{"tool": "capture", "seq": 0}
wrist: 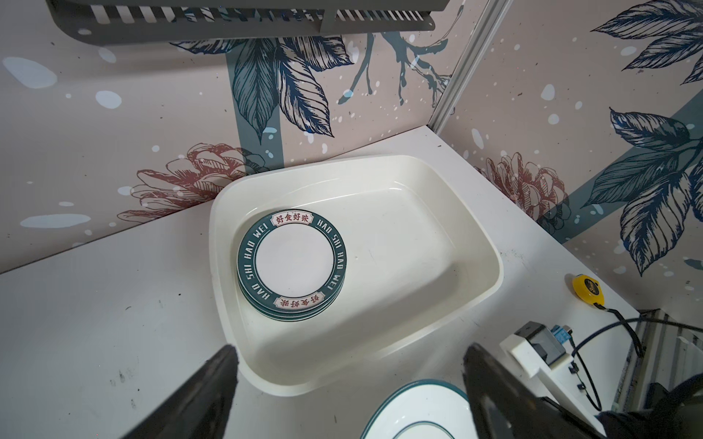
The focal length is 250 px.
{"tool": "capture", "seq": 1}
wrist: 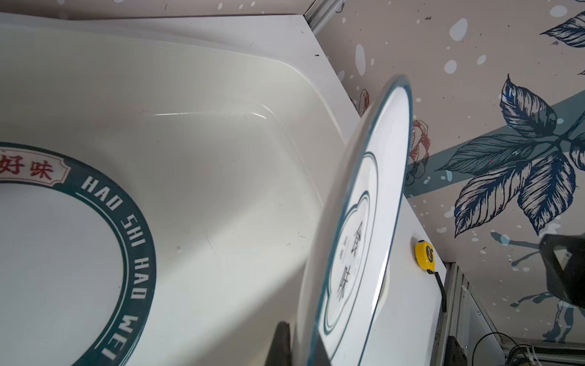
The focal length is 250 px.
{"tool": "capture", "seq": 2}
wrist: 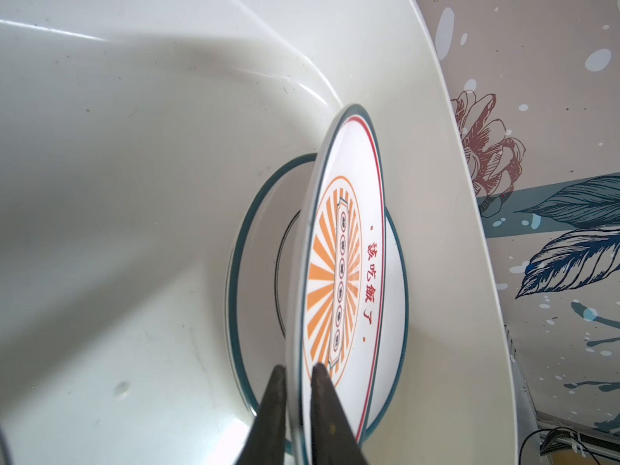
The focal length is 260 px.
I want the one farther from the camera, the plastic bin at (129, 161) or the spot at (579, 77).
Probably the spot at (579, 77).
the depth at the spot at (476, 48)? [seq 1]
The spot at (476, 48) sits about 481 millimetres away.
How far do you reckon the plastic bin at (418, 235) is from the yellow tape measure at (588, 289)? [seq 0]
My estimate is 384 millimetres.
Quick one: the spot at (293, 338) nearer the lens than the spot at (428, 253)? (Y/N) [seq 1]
Y
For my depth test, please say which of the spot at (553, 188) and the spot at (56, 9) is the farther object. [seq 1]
I'd go with the spot at (553, 188).
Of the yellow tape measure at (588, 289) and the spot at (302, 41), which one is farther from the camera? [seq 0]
the yellow tape measure at (588, 289)
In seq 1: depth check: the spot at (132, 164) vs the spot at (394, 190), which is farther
The more distant is the spot at (132, 164).
